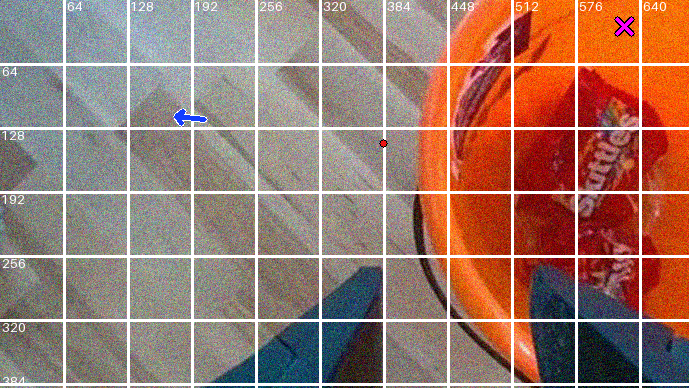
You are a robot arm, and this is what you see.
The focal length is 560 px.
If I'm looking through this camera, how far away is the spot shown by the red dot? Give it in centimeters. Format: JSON {"value_cm": 31.8}
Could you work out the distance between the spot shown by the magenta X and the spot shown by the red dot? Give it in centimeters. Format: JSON {"value_cm": 14.2}
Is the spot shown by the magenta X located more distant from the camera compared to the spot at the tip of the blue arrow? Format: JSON {"value": false}
